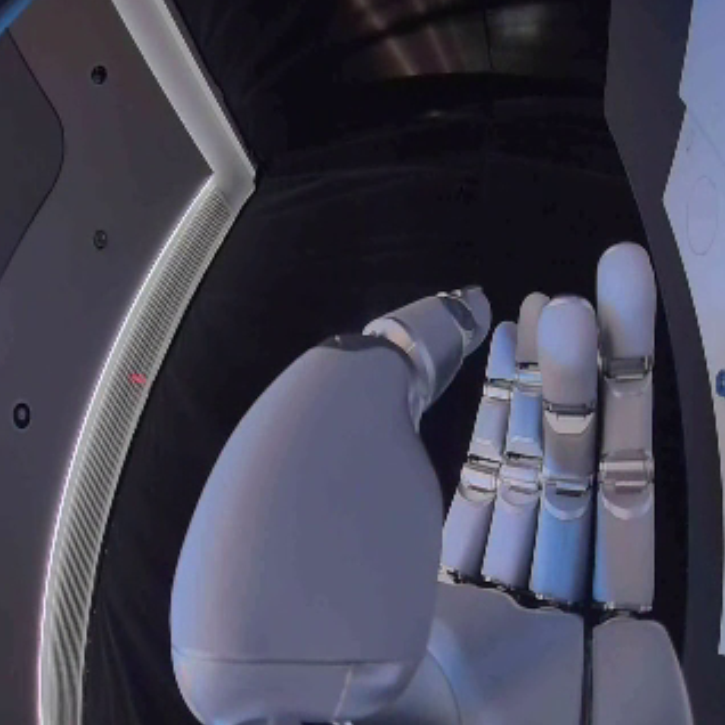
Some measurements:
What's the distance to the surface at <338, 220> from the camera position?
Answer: The camera is 1.11 metres from the surface at <338, 220>.
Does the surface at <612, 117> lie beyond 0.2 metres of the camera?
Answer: yes
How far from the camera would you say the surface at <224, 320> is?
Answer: I'd say 1.21 metres.
